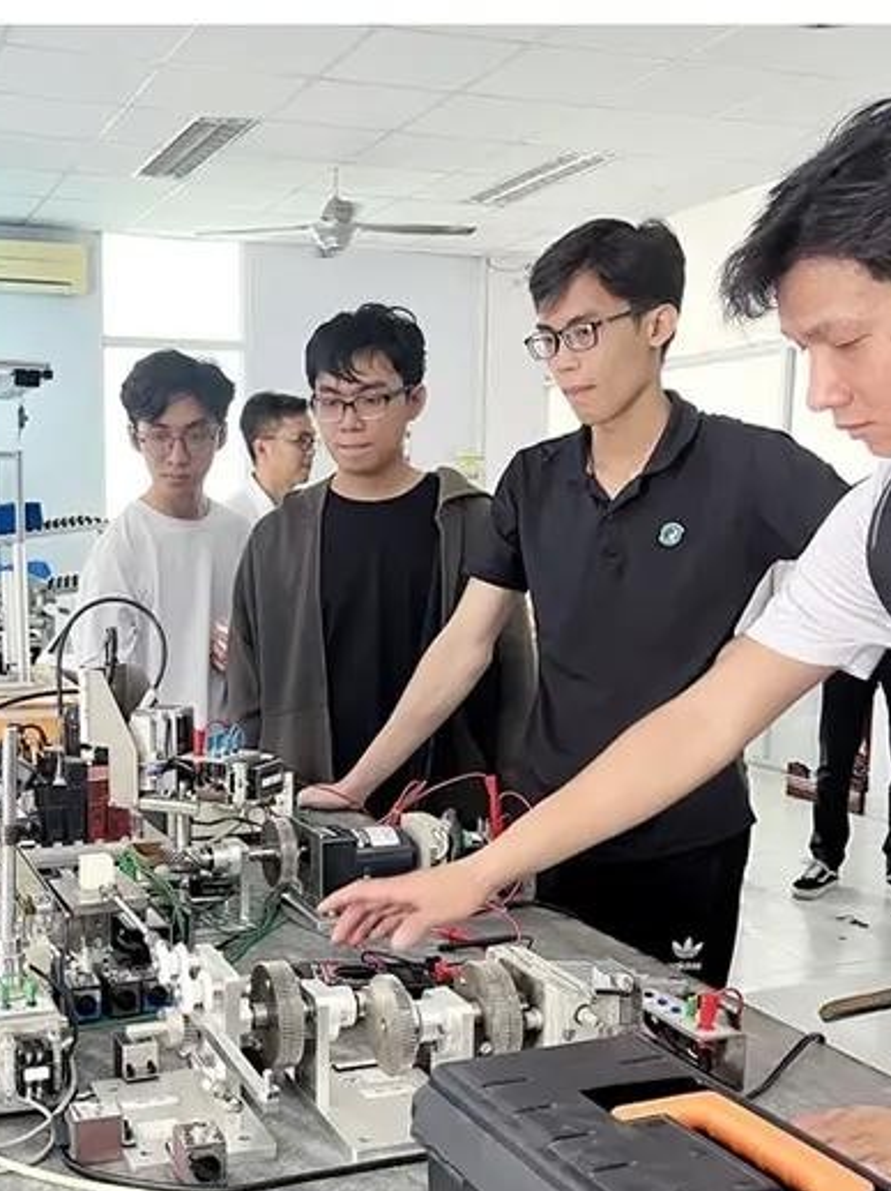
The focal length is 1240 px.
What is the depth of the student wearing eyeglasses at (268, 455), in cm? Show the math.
Endpoints: (273, 391), (253, 524)
Actual size ≈ 39.3 cm
Apparent size = √((273 - 253)² + (524 - 391)²) = 134 px
Distance from the camera = focal length · actual size / apparent size = 1240 · 39.3 / 134 = 363.7 cm
